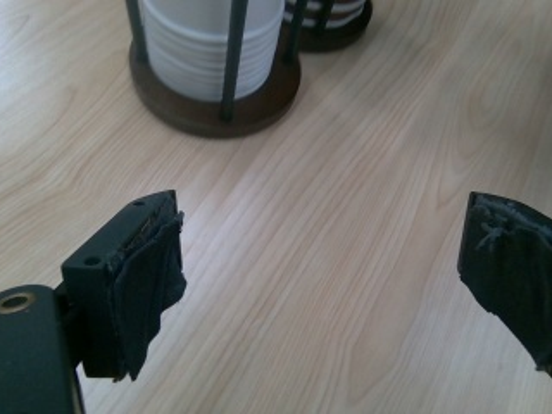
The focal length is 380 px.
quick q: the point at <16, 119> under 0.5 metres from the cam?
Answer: yep
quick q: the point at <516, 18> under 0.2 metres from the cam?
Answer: nope
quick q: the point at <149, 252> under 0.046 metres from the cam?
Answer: nope
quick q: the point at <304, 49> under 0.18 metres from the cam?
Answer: nope
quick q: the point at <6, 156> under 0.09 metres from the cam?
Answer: nope
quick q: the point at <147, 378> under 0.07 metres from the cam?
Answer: nope
